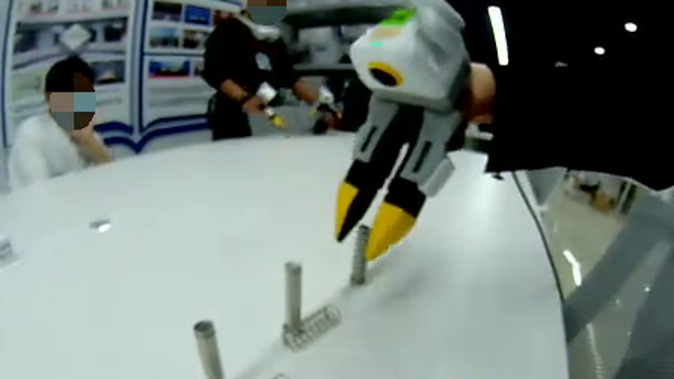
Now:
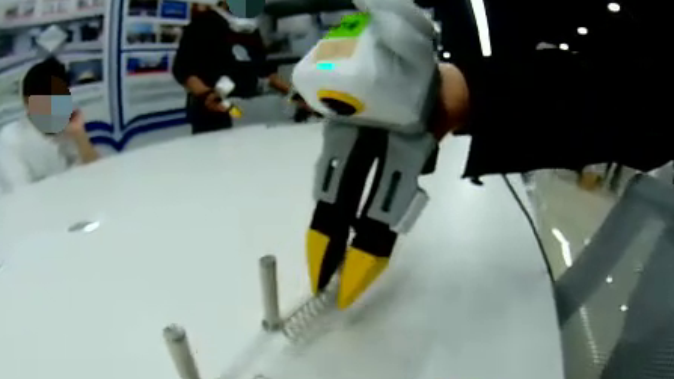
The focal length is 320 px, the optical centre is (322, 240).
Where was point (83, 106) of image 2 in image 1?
[104, 106]
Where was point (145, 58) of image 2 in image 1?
[167, 62]
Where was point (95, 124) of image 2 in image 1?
[115, 125]
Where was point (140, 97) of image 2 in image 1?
[161, 101]
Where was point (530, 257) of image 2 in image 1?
[540, 274]
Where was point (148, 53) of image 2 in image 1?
[170, 57]
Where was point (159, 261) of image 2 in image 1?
[181, 262]
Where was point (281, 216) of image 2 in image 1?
[301, 225]
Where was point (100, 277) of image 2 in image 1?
[121, 273]
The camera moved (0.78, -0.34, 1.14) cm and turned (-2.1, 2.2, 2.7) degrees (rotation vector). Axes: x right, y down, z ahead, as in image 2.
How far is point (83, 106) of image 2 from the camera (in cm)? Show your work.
Match in image 1: (104, 106)
Lens distortion: too large to triangulate
Estimated depth ≈ 150.4 cm
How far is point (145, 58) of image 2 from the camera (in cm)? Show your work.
Match in image 1: (167, 62)
Lens distortion: too large to triangulate
Estimated depth ≈ 175.4 cm
